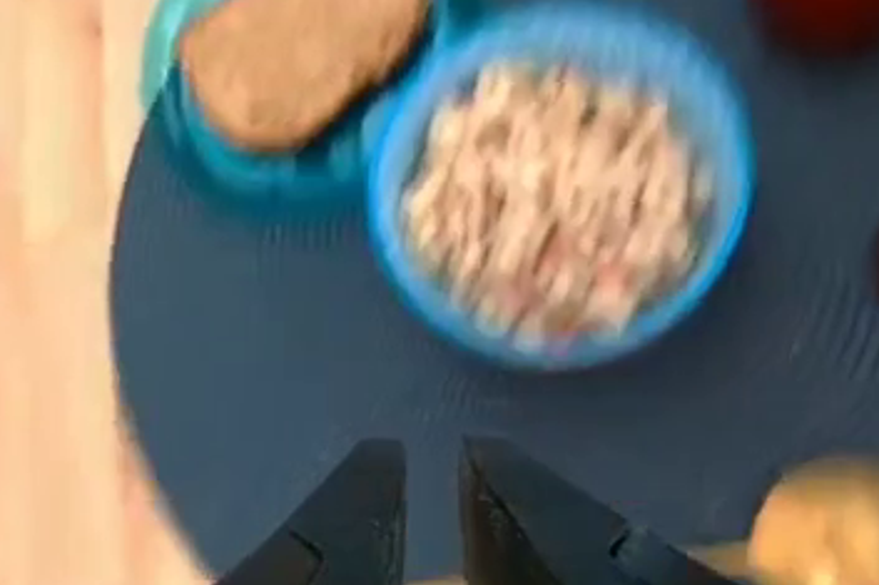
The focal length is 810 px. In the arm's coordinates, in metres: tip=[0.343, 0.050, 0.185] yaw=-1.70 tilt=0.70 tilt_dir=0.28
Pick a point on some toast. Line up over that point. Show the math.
Toast: at (305, 41)
Where the gripper would land: (562, 505)
Error right in the image ≈ -0.098 m
Error up in the image ≈ 0.200 m
Image right, in the arm's axes = (cos(yaw), sin(yaw)) = (cos(-1.70), sin(-1.70)) = (-0.129, -0.992)
Image up, in the arm's axes = (-sin(yaw), cos(yaw)) = (0.992, -0.129)
Move = error right × image right + error up × image up = -0.098 × (-0.129, -0.992) + 0.200 × (0.992, -0.129) = (0.211, 0.071) m
Goal = tip + move = (0.343, 0.050) + (0.211, 0.071) = (0.554, 0.121) m
Length of the move = √(0.211² + 0.071²) = 0.223 m
Lined up to begin with (within 0.02 m)? 0.223 ≥ 0.02, so no
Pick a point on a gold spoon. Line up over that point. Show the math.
Gold spoon: at (847, 556)
Where the gripper would land: (562, 505)
Error right in the image ≈ 0.088 m
Error up in the image ≈ -0.018 m
Image right, in the arm's axes = (cos(yaw), sin(yaw)) = (cos(-1.70), sin(-1.70)) = (-0.129, -0.992)
Image up, in the arm's axes = (-sin(yaw), cos(yaw)) = (0.992, -0.129)
Move = error right × image right + error up × image up = 0.088 × (-0.129, -0.992) + (-0.018) × (0.992, -0.129) = (-0.029, -0.085) m
Goal = tip + move = (0.343, 0.050) + (-0.029, -0.085) = (0.314, -0.035) m
Length of the move = √((-0.029)² + (-0.085)²) = 0.090 m
Lined up to begin with (within 0.02 m)? 0.090 ≥ 0.02, so no
